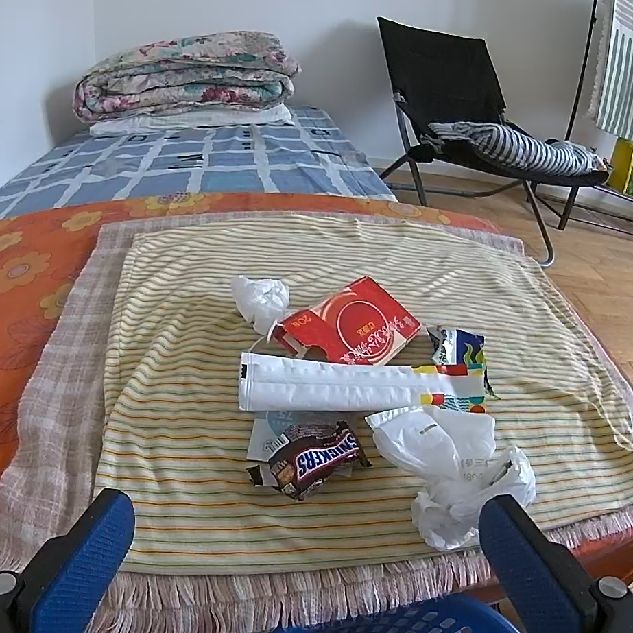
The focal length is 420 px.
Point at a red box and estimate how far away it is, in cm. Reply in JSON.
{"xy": [348, 330], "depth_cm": 36.2}
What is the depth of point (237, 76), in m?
1.086
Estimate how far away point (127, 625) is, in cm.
21.7
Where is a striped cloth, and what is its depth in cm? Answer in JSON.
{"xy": [191, 492], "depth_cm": 28.3}
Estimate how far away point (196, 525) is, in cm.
26.6
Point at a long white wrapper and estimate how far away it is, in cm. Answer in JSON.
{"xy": [355, 389], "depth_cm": 30.7}
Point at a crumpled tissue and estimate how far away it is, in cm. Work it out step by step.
Location: (257, 298)
Opposite edges: (236, 307), (289, 302)
Size in pixels = sqrt((289 - 236)^2 + (307 - 302)^2) = 53 px
True size: about 5.2 cm
Distance = focal length * true size / size in pixels = 420 * 5.2 / 53 = 41.2 cm
